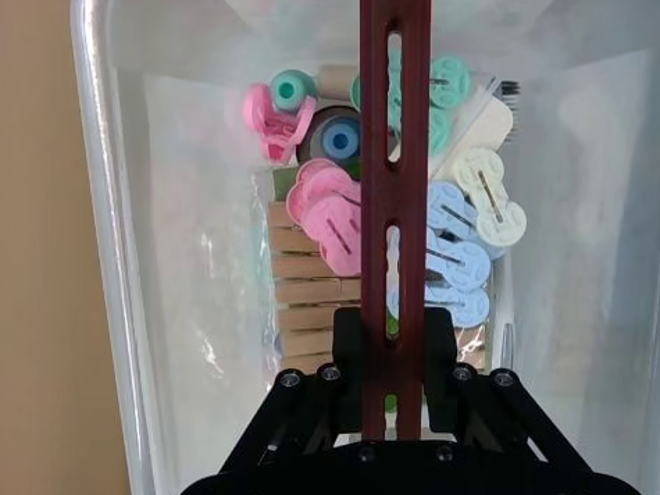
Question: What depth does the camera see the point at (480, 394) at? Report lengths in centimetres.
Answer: The point at (480, 394) sits about 14.6 centimetres away.

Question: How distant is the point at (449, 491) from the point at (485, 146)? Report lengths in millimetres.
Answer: Straight line: 217 millimetres.

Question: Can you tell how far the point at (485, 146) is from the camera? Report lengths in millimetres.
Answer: It's roughly 291 millimetres from the lens.

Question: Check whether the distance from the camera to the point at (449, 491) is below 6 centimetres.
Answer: No.

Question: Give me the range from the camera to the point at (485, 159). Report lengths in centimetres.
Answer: 28.8 centimetres.

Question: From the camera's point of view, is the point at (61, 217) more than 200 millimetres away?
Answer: Yes.

